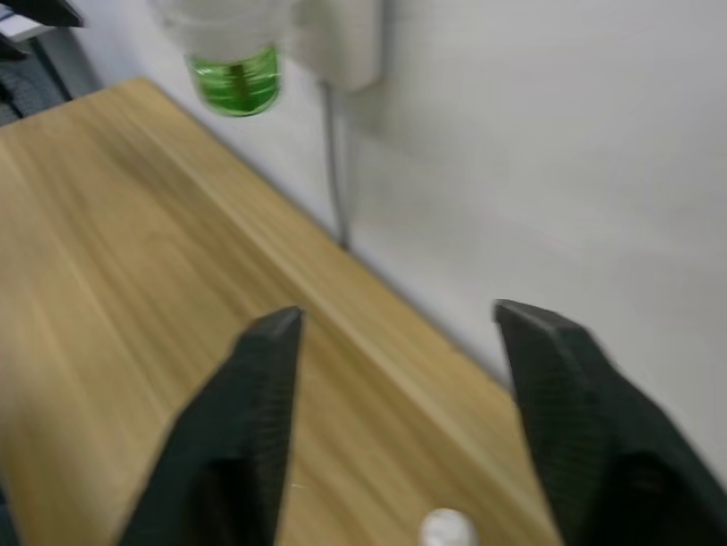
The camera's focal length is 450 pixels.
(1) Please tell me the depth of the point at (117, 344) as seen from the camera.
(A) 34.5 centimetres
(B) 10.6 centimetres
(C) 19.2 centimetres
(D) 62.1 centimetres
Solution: A
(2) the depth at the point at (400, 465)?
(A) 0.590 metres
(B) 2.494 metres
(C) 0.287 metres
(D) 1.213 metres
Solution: C
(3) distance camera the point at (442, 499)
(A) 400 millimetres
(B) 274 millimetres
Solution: B
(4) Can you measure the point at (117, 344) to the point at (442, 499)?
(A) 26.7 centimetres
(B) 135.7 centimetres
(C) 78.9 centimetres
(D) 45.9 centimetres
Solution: A
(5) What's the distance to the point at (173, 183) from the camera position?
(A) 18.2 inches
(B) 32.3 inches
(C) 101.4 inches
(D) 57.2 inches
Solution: A
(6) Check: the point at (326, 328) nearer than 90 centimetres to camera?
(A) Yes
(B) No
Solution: A
